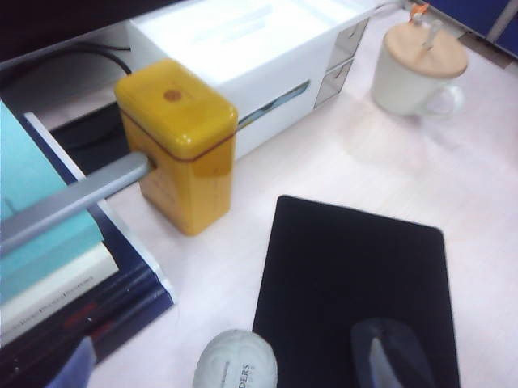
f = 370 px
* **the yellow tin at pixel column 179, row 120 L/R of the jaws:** left
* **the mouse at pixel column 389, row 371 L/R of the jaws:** right
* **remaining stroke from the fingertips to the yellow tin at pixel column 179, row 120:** 0.187 m
